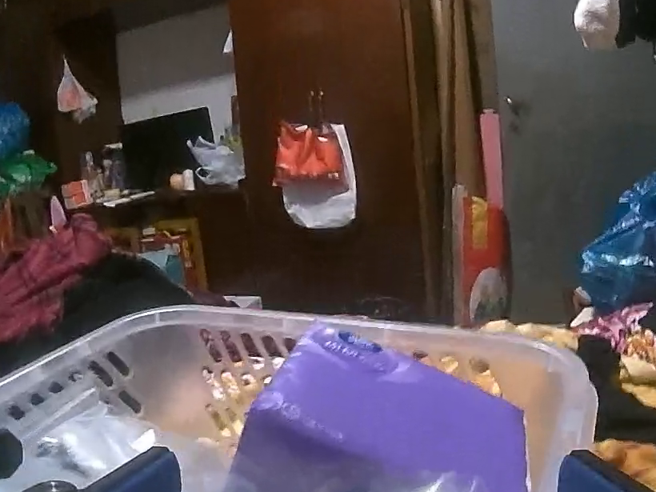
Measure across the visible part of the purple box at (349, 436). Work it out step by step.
True size ≈ 11.1 cm
Endpoints: (247, 417), (526, 470)
Apparent size = √((526 − 247)² + (470 − 417)²) = 284 px
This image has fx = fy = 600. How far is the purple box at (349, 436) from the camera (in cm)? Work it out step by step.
Distance from the camera = focal length × true size ÷ apparent size = 600 × 11.1 ÷ 284 = 23.5 cm
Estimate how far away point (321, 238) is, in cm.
252.8
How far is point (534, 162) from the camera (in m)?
2.48
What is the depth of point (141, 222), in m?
2.79
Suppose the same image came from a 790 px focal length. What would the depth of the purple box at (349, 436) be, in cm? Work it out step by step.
Distance from the camera = focal length × true size ÷ apparent size = 790 × 11.1 ÷ 284 = 30.9 cm
